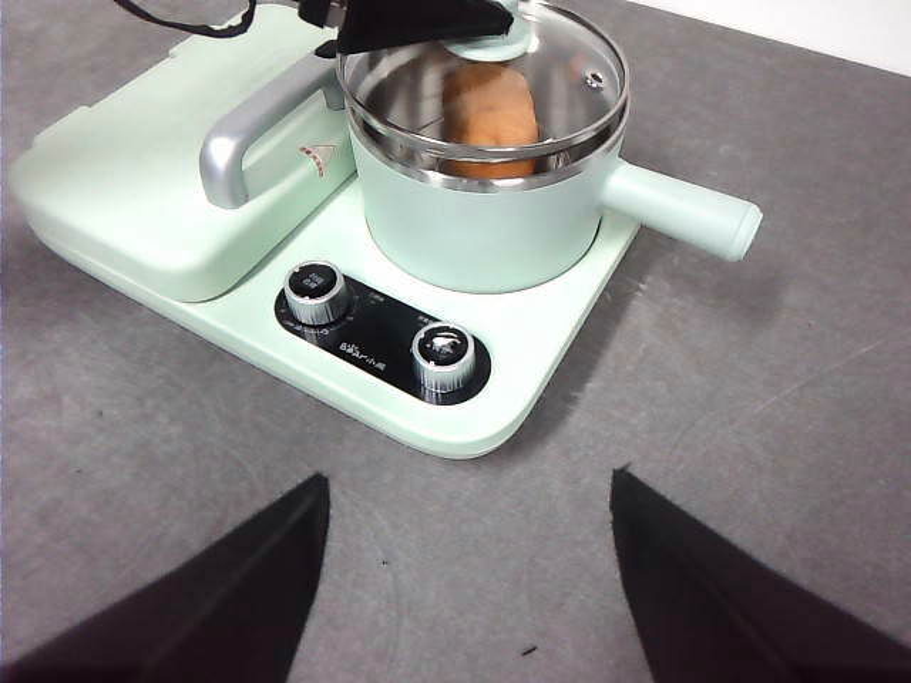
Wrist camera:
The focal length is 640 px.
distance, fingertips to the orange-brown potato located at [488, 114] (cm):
27.3
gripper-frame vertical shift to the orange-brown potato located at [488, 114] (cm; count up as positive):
6.0
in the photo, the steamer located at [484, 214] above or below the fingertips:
above
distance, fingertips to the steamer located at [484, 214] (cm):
22.5
